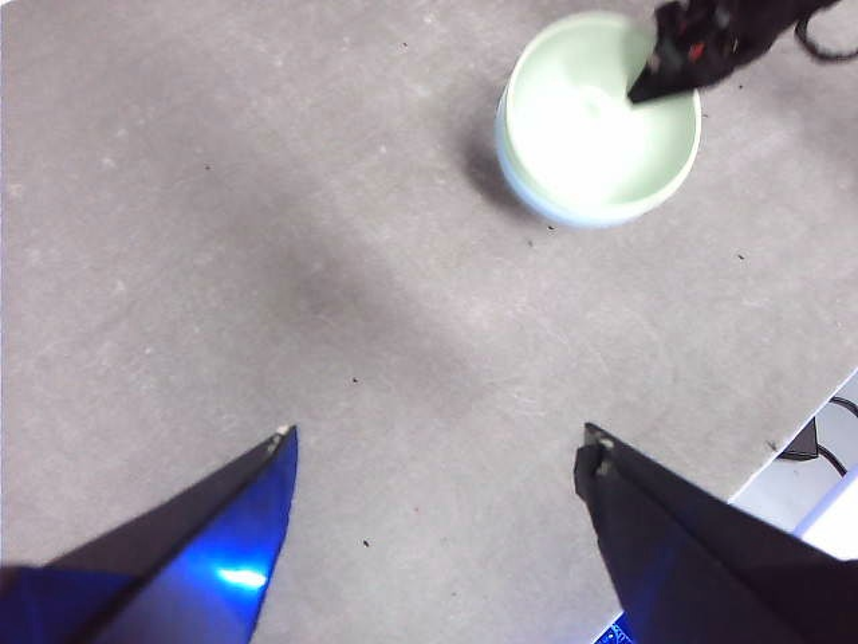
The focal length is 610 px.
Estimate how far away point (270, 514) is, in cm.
11.2
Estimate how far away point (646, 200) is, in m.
0.448
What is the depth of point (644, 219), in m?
0.546
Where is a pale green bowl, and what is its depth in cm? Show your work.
Position in the image: (591, 157)
Opposite edges: (532, 42), (654, 207)
Apparent size = sqrt((654 - 532)^2 + (207 - 42)^2) = 205 px
Actual size ≈ 15.1 cm
Distance = focal length * actual size / apparent size = 610 * 15.1 / 205 = 44.9 cm
